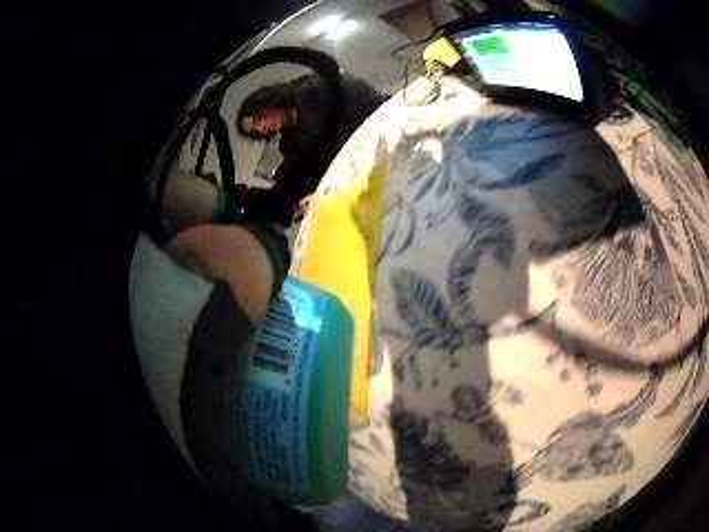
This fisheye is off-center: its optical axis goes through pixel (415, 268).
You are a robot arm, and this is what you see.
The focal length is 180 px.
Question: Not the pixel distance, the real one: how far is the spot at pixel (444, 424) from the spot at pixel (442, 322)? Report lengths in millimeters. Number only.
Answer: 71

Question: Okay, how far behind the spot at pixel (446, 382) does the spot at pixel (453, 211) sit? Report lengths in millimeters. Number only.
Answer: 24

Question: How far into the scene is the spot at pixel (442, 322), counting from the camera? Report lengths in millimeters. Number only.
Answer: 108

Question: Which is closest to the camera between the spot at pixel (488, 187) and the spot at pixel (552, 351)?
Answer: spot at pixel (552, 351)

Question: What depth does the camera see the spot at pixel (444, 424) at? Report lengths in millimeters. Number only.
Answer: 88

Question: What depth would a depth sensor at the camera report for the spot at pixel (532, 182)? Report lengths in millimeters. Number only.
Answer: 83

